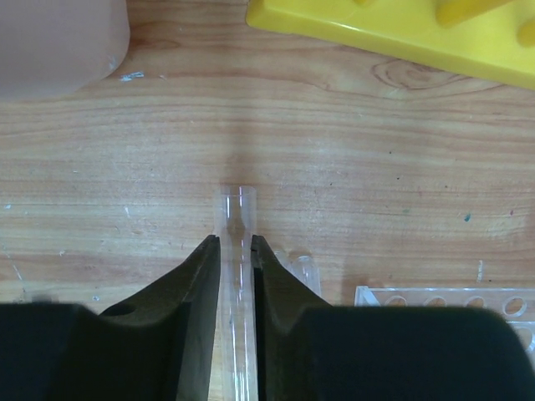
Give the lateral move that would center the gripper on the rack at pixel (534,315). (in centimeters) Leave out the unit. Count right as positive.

+14.7

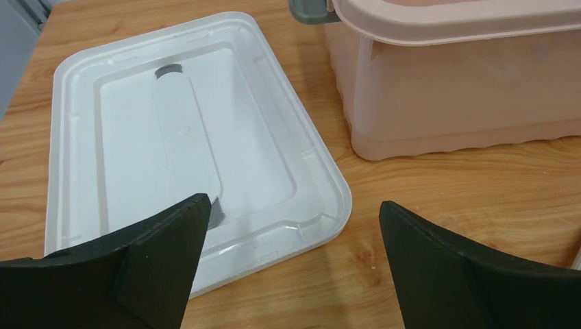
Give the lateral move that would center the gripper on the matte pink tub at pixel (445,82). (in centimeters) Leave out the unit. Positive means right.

+8.1

